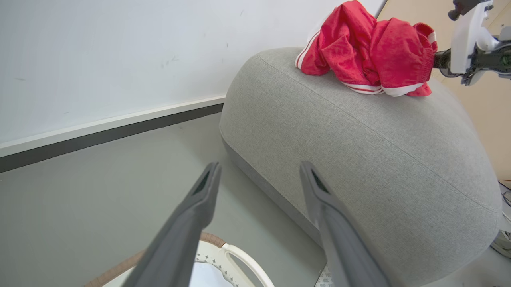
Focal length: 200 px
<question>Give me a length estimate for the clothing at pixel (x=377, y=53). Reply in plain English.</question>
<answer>Judging from the image, the clothing at pixel (x=377, y=53) is about 19 centimetres long.</answer>
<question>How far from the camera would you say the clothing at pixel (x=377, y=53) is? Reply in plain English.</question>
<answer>From where the picture was taken, the clothing at pixel (x=377, y=53) is about 33 centimetres away.</answer>
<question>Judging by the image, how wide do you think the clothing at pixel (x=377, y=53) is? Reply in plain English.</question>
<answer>Edge to edge, the clothing at pixel (x=377, y=53) spans 13 centimetres.</answer>
